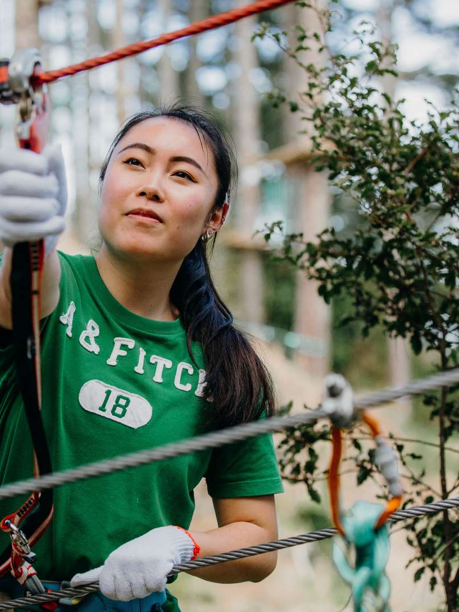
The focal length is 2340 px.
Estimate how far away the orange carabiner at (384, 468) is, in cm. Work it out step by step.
Opposite edges: (362, 410), (376, 527)
Real size: about 12.5 cm
Size in the image = sqrt((376 - 362)^2 + (527 - 410)^2) = 118 px
Depth = focal length * real size / size in the image = 2340 * 12.5 / 118 = 247.9 cm
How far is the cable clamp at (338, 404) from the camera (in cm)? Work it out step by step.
Opposite edges: (338, 373), (338, 427)
Real size: about 5.6 cm
Size in the image = 427 - 373 = 54 px
Depth = focal length * real size / size in the image = 2340 * 5.6 / 54 = 242.7 cm
